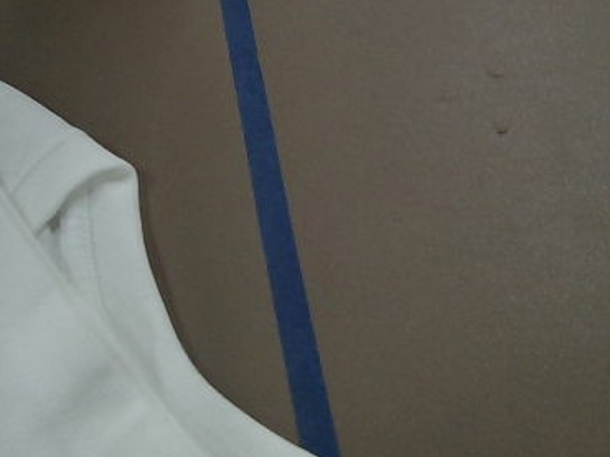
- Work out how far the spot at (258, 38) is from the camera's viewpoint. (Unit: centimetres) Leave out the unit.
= 27.1
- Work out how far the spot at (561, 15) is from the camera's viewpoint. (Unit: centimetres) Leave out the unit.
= 25.3
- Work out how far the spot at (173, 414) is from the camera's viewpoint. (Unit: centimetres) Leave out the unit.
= 21.1
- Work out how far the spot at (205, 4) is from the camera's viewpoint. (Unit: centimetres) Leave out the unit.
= 28.3
